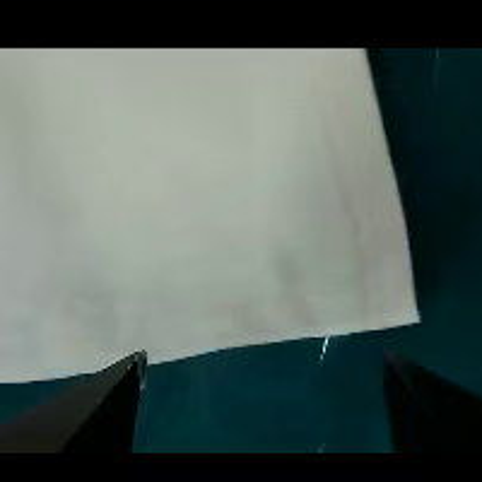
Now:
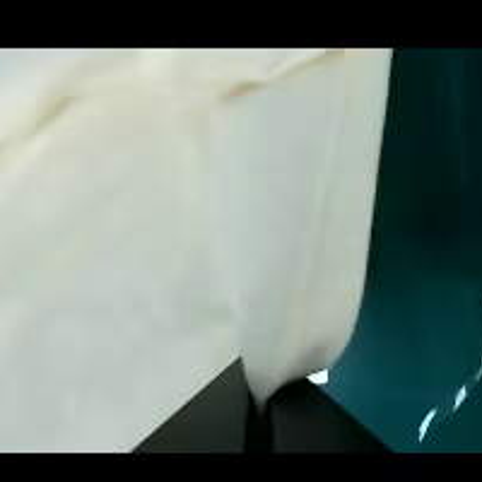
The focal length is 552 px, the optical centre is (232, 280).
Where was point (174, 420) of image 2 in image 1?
on the gripper
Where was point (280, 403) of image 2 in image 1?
on the gripper
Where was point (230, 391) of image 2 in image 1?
on the gripper
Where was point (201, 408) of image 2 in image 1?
on the gripper
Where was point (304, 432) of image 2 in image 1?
on the gripper
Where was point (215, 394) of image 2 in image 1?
on the gripper
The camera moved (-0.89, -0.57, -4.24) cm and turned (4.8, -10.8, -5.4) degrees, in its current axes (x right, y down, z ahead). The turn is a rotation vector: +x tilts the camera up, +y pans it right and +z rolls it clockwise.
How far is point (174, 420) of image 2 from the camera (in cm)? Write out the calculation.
Match in image 1: it moves with the camera, so can't triangulate
Depth by eye ≈ 11.9 cm
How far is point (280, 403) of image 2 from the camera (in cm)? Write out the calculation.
Match in image 1: it moves with the camera, so can't triangulate
Depth by eye ≈ 12.8 cm
